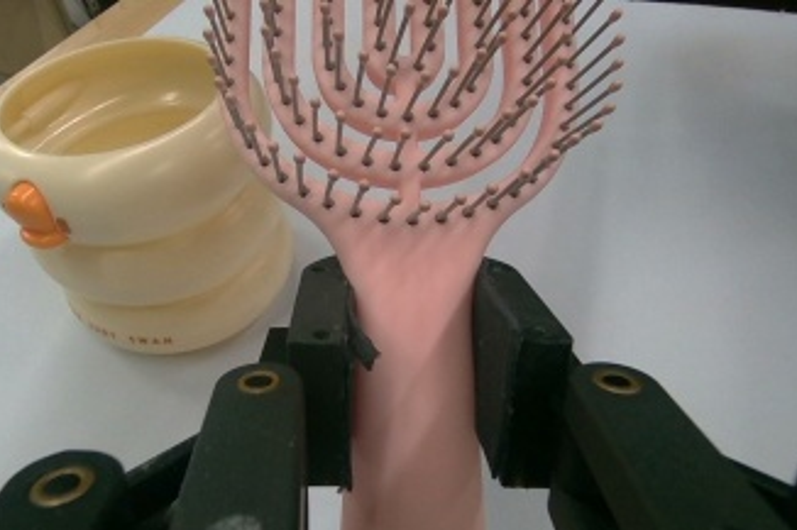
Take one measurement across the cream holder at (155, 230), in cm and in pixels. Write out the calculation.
Physical size: about 12.6 cm
Opposite edges: (66, 56), (201, 346)
Size in the image = sqrt((201 - 66)^2 + (346 - 56)^2) = 320 px
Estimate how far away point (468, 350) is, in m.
0.09
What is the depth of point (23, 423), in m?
0.21
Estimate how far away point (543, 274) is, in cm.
25.2
